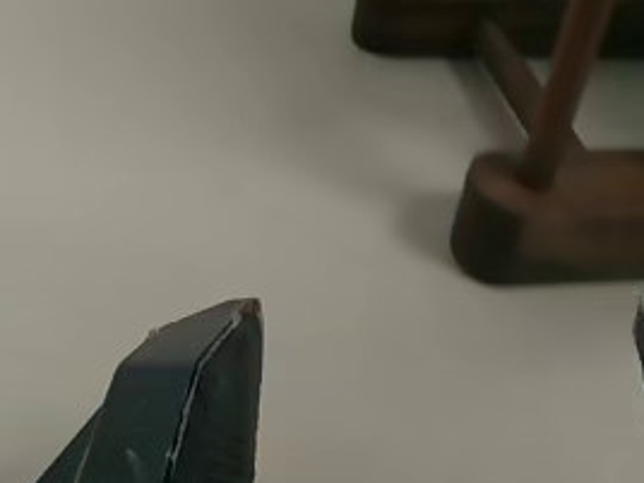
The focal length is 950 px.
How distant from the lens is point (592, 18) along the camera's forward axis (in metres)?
0.172

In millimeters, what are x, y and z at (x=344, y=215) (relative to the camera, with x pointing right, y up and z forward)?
(5, 6, 207)

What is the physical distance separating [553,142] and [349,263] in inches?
1.87

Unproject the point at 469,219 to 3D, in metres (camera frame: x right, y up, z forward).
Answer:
(0.030, 0.004, 0.193)

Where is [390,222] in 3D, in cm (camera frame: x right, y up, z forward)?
(1.5, 0.4, 20.8)

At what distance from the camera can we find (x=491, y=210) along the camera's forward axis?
0.189m

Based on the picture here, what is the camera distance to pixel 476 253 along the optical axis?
0.195 metres

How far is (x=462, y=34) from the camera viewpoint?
0.266 m

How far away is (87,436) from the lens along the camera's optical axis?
0.074 metres

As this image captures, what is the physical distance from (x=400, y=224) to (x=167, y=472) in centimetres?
14.4

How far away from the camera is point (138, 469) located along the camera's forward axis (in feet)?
0.225

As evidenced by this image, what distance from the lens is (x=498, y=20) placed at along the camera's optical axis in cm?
26.6

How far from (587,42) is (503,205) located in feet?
0.116

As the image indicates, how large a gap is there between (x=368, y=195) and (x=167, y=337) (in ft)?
0.429

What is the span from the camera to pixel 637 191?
19.7cm

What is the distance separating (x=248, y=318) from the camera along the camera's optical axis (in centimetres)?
9.6
